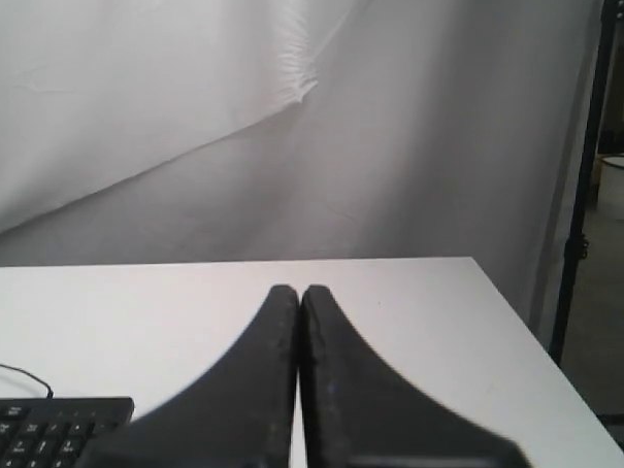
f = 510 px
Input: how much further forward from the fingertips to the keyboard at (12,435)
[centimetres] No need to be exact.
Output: 23 cm
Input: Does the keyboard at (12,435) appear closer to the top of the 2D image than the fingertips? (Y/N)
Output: N
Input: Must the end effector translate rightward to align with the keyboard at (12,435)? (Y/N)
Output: N
